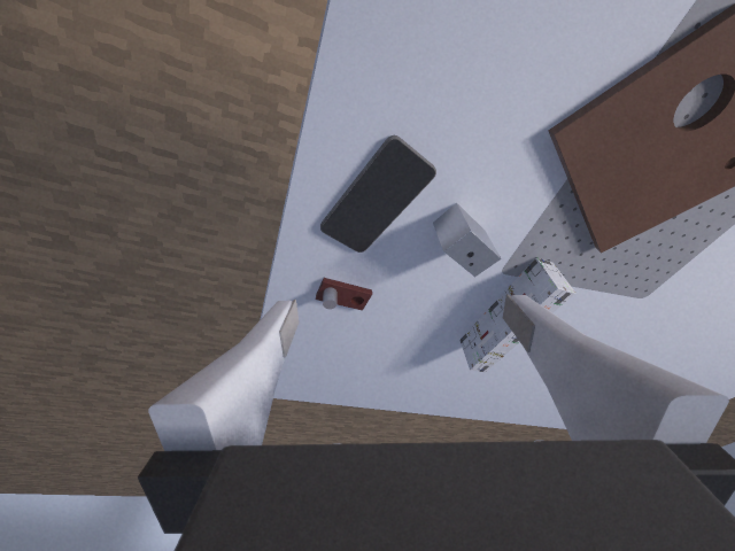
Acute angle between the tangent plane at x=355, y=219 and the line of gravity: 90 degrees
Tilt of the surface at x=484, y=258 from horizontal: 0 degrees
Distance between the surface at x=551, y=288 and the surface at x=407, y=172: 24.6 cm
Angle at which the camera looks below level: 47 degrees
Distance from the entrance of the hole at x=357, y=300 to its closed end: 0.8 cm
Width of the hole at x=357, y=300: 1.9 cm
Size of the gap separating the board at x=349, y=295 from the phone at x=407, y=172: 6.4 cm
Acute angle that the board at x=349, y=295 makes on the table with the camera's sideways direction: 23 degrees
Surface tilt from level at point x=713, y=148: 0 degrees
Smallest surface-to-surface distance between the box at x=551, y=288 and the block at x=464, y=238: 10.0 cm
